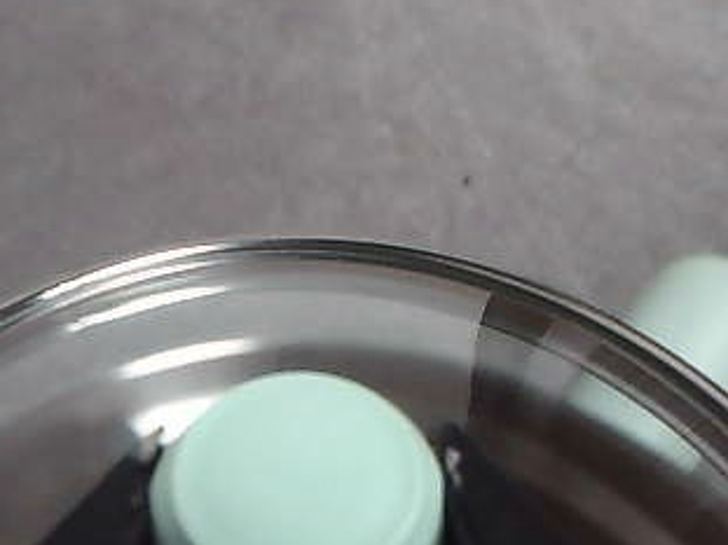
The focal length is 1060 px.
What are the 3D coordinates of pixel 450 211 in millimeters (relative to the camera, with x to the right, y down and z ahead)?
(36, -26, 448)

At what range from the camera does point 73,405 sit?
0.177m

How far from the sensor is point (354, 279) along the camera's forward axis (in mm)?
193

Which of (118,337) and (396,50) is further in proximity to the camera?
(396,50)

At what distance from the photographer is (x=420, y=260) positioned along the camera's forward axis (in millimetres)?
192

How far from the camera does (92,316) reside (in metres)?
0.181

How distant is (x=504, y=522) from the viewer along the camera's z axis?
98 millimetres

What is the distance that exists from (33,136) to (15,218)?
5.6 cm

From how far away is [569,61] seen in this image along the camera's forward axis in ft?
1.769

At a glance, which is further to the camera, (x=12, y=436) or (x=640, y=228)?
(x=640, y=228)

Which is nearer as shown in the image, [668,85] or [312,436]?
[312,436]

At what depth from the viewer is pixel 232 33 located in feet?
1.771

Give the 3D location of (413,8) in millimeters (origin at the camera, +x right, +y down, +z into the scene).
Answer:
(27, -143, 570)

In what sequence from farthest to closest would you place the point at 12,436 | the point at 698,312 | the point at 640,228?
the point at 640,228
the point at 698,312
the point at 12,436

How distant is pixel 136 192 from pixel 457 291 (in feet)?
0.911

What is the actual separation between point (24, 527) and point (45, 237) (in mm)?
266

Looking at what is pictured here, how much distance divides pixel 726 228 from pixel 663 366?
0.292 meters

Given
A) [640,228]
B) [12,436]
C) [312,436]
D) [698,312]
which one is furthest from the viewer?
[640,228]

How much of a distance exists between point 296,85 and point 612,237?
0.168 meters

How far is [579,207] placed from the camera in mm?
456

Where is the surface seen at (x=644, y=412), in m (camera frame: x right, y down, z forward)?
(0.046, 0.023, 0.180)

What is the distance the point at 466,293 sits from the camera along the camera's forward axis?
0.191 meters

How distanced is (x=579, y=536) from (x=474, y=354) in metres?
0.034
